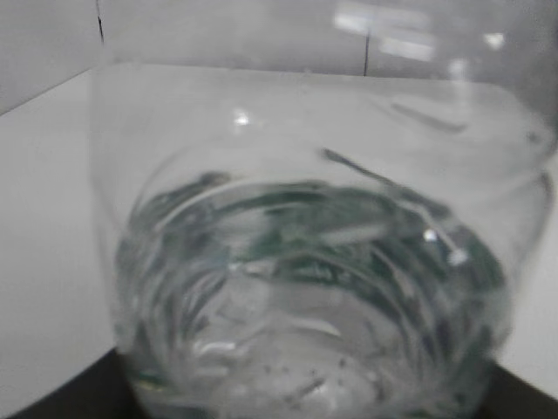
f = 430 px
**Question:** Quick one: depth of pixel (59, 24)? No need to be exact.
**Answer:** The z-distance from the camera to pixel (59, 24) is 0.55 m.

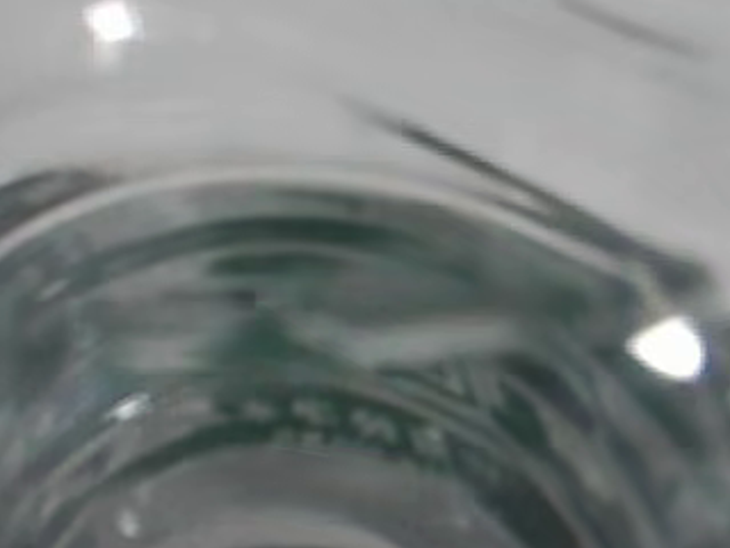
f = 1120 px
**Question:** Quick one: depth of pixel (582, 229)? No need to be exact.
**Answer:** The z-distance from the camera to pixel (582, 229) is 0.29 m.

